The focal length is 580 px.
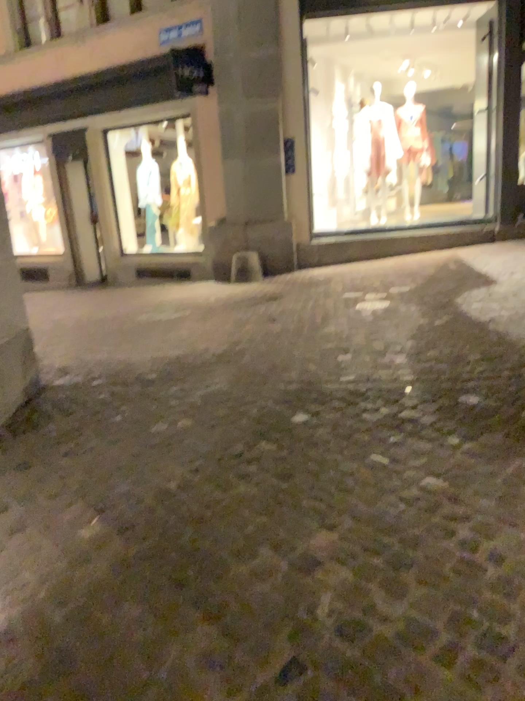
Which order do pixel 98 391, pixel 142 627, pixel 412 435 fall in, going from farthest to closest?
pixel 98 391 > pixel 412 435 > pixel 142 627

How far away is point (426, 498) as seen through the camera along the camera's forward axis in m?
2.11

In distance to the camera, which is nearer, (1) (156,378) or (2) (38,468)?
(2) (38,468)

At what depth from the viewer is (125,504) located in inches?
93.4

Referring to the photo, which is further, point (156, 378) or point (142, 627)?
point (156, 378)

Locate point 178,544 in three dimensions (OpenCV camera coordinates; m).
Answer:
(-0.30, 0.71, 2.07)

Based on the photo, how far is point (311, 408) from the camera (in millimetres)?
3027

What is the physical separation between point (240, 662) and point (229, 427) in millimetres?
1406

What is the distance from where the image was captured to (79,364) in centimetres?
421

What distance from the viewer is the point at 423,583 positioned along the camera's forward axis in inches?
67.8

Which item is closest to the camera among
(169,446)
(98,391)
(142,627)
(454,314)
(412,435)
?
(142,627)

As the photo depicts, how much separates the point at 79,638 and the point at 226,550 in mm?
524

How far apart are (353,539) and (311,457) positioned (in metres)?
0.59

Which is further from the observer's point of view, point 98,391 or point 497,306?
point 497,306

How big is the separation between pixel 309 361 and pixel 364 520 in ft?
5.86

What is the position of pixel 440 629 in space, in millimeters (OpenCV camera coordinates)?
(474, 759, 1549)

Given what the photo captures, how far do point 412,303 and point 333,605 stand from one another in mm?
3253

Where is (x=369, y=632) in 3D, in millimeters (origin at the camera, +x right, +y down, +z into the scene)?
(291, 781, 1580)

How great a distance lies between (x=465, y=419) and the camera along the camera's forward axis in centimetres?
268

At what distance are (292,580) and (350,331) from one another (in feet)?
8.49

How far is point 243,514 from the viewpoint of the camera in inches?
85.7

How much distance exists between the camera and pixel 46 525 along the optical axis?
233 cm

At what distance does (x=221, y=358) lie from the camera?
13.4 feet
